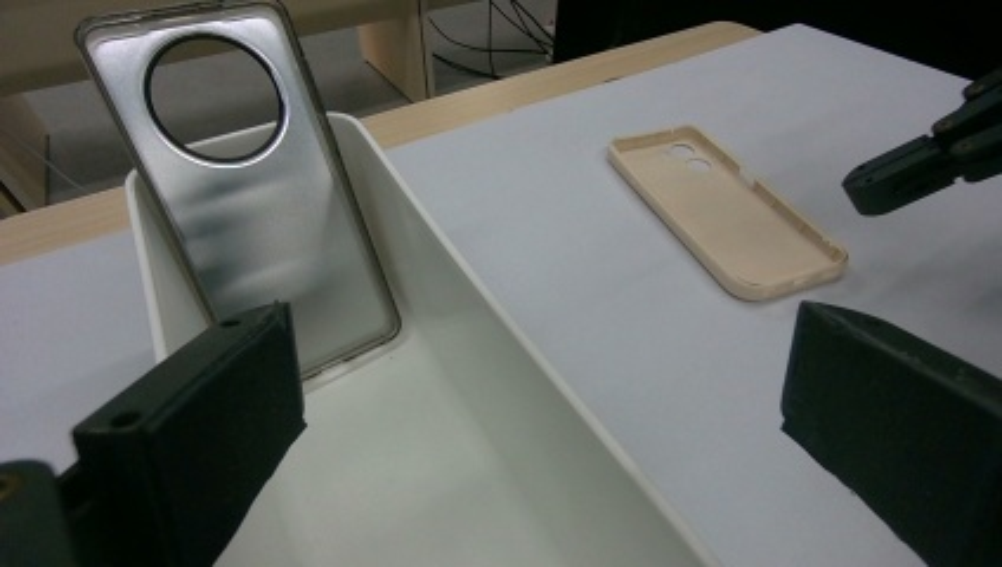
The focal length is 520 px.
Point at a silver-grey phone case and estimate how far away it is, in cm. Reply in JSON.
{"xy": [258, 209], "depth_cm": 22.9}
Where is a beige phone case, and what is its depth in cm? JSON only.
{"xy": [759, 246], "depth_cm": 31.8}
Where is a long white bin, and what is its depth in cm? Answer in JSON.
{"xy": [454, 466], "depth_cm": 21.8}
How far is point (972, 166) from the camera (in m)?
0.229
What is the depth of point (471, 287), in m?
0.167
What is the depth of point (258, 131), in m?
0.231
